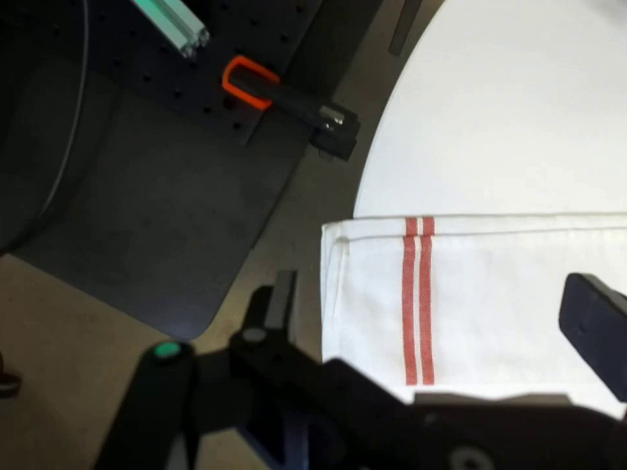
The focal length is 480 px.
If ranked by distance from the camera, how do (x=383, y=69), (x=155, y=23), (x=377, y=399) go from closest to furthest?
1. (x=377, y=399)
2. (x=155, y=23)
3. (x=383, y=69)

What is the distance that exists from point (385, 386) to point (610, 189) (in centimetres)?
24.6

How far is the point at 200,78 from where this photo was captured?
37.5cm

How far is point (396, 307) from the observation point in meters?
0.388

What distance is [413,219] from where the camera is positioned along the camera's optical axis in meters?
0.387

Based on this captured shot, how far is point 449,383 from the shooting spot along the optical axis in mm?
387

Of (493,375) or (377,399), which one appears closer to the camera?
(377,399)

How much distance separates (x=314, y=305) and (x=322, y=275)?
810mm

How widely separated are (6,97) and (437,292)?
1.211 ft

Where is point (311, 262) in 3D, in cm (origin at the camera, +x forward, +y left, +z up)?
(116.5, 0.5, -6.8)

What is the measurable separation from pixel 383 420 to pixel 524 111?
365mm

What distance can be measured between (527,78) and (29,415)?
4.509 ft

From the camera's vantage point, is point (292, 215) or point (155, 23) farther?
point (292, 215)

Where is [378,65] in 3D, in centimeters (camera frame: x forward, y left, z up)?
(109.1, -14.9, 38.8)

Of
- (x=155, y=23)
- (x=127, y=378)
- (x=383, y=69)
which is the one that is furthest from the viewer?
(x=127, y=378)

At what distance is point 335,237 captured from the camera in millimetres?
386

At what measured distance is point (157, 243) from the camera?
38.3cm

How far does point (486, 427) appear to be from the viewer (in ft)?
0.288

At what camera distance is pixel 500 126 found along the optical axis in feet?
1.261

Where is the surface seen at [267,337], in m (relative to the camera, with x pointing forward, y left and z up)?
(0.115, 0.011, -0.025)

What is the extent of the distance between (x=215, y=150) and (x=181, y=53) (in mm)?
76

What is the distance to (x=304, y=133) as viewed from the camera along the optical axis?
37.5cm

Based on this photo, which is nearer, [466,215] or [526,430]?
[526,430]
